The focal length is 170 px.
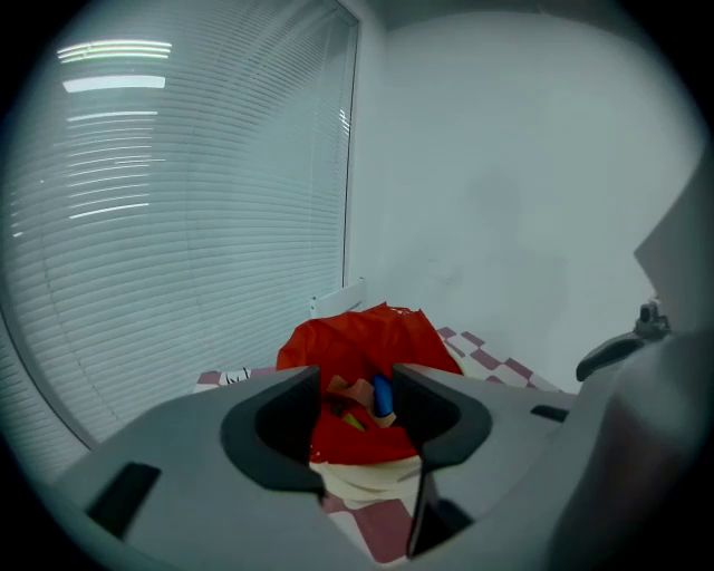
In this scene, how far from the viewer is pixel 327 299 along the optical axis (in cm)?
60.0

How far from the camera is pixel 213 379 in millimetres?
283

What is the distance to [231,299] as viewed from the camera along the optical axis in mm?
392

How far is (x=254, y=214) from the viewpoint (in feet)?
1.30

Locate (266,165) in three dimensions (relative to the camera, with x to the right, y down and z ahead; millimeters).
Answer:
(-256, -334, 377)

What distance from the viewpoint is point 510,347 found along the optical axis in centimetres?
59.8

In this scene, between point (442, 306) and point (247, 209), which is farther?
point (442, 306)

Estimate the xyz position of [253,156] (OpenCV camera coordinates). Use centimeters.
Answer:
(-27.8, -34.4, 34.2)

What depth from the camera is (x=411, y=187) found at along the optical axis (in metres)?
0.72

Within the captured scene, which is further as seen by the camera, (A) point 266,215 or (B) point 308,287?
(B) point 308,287

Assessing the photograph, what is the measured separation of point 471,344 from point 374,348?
45.0 centimetres

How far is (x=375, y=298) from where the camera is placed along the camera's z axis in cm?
98.9

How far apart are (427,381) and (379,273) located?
893mm

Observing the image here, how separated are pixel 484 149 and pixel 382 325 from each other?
0.83 m

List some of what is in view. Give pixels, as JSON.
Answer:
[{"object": "blue block", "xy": [384, 396]}]

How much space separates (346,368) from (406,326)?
9.7cm

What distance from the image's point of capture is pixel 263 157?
36.4cm

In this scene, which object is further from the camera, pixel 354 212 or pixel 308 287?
pixel 354 212
